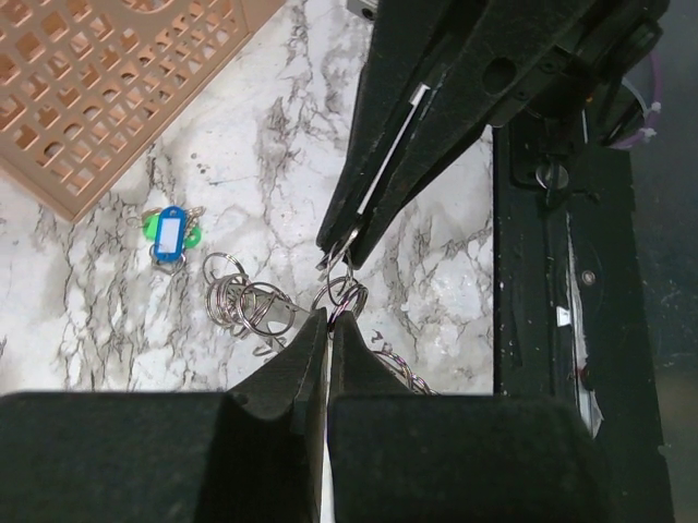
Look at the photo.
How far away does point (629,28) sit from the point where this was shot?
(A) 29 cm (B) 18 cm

A

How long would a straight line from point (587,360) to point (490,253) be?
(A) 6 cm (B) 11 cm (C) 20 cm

B

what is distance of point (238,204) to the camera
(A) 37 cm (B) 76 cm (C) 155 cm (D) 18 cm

A

